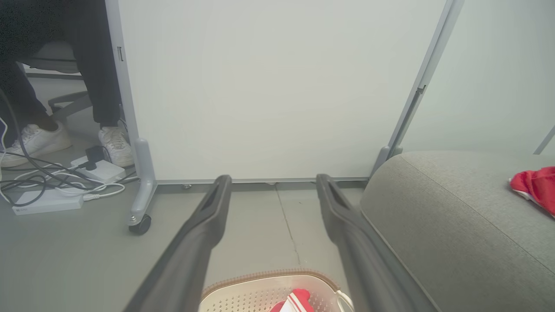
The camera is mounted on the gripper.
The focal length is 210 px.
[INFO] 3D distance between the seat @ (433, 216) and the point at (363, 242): 0.522 m.
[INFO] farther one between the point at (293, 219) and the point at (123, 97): The point at (293, 219).
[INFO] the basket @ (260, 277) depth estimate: 0.415 m.
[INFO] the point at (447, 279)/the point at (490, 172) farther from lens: The point at (490, 172).
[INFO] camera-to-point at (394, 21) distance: 0.648 m.
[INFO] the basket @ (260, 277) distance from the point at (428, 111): 0.904 m.
